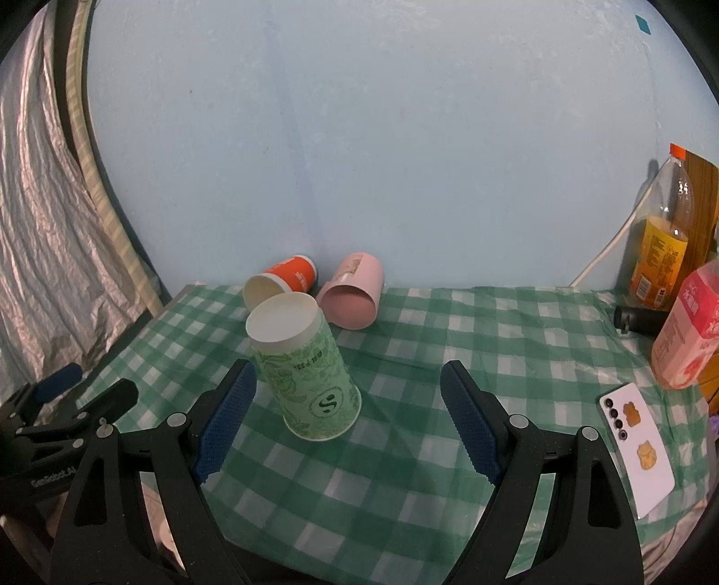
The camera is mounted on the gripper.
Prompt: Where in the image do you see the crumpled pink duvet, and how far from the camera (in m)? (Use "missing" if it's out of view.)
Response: missing

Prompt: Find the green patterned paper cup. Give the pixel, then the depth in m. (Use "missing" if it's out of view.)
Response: (x=306, y=369), 0.204 m

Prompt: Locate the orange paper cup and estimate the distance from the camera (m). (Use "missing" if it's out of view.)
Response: (x=281, y=281), 0.376 m

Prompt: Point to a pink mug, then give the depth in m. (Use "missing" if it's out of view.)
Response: (x=353, y=299), 0.379 m

